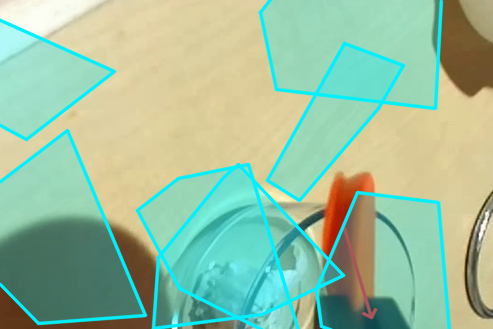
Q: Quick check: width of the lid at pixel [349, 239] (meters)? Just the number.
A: 0.013
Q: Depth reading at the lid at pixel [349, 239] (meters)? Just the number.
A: 0.169
